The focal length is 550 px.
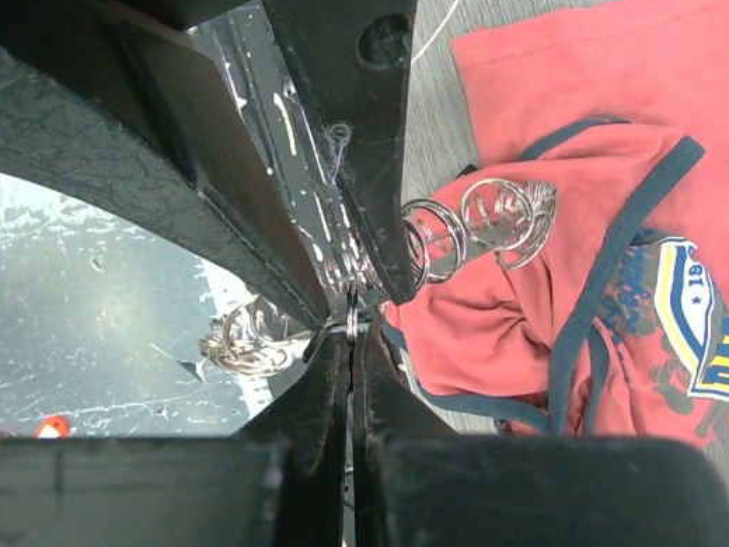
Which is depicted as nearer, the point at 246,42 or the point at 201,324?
the point at 246,42

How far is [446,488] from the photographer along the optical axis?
0.033m

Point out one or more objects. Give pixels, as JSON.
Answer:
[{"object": "thin silvery key-fringed wire keyring", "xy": [503, 215]}]

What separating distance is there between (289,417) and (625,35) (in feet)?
1.301

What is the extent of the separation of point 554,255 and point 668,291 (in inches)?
3.08

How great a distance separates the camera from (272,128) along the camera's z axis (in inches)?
16.98

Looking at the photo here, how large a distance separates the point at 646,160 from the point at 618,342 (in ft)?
0.394

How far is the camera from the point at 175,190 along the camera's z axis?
0.092 m

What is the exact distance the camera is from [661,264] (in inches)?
13.89

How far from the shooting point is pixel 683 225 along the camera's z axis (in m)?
0.385

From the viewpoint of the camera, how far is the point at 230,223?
10.6 cm

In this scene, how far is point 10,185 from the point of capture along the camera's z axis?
46.9cm

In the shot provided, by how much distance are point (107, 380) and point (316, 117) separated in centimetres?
46.2

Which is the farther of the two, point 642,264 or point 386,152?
point 642,264

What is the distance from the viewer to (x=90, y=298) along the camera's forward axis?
46.8 centimetres

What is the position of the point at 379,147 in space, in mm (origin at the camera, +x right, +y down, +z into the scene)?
(3, -21, 95)

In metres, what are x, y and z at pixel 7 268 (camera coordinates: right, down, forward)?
(-0.314, -0.004, 0.477)

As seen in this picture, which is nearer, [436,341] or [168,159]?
[168,159]
